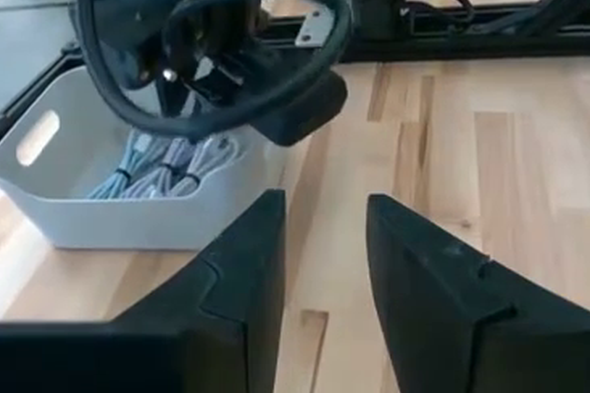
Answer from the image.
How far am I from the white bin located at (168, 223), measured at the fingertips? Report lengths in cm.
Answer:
24.1
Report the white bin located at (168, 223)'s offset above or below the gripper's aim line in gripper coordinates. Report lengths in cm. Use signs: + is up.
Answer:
-11.7
